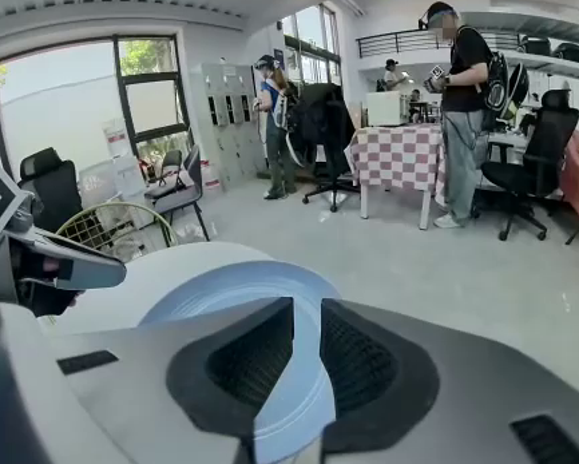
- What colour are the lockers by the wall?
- The lockers are light grey.
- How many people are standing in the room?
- Three people can be seen in the room.
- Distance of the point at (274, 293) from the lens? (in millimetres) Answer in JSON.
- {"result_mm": 301}
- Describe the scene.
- A gripper hovers over a blue plate on a round white table in a bright room. Behind it, people wearing headgear stand around, two of them with backpacks, near a table with a checkered cloth. There are also black office chairs, lockers, large windows and a raised level with a railing.
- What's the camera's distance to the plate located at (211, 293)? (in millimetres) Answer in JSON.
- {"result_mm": 304}
